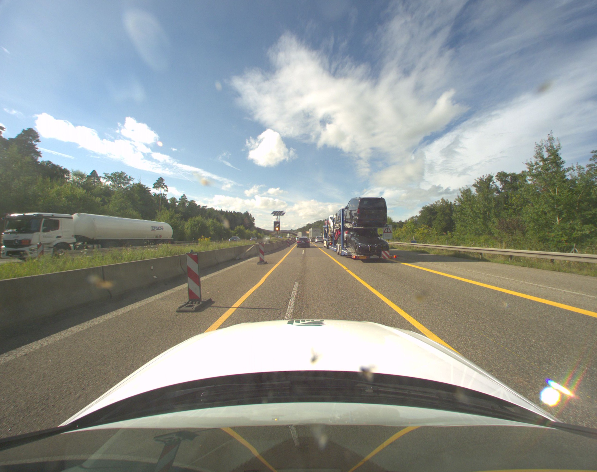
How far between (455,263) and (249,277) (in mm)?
10505

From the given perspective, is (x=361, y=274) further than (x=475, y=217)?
No

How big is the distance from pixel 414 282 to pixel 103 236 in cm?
2274

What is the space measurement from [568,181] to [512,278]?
774 inches

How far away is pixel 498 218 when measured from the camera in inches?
934

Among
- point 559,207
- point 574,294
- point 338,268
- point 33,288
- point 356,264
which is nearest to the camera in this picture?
point 33,288

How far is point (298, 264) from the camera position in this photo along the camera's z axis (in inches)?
479

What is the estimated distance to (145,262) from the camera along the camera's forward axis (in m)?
7.33

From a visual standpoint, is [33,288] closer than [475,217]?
Yes

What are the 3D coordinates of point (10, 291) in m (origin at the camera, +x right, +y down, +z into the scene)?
(-5.21, 1.00, 3.99)

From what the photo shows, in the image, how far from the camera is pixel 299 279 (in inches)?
311

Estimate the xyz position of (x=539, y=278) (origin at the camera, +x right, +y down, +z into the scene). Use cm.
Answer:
(799, 145, 753)

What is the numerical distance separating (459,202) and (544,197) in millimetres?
13846

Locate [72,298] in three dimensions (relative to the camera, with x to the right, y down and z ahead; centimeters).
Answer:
(-507, 138, 492)

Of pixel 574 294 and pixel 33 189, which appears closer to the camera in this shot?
pixel 574 294

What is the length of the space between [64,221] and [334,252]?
791 inches

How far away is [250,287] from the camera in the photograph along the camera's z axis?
6.83 metres

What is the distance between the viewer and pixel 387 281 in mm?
7444

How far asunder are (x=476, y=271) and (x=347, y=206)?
8.86 m

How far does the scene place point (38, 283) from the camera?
4.42m

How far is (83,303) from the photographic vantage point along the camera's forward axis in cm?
509

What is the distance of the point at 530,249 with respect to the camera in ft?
39.8

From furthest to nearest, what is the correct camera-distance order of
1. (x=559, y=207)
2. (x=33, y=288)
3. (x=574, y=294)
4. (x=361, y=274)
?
(x=559, y=207) → (x=361, y=274) → (x=574, y=294) → (x=33, y=288)
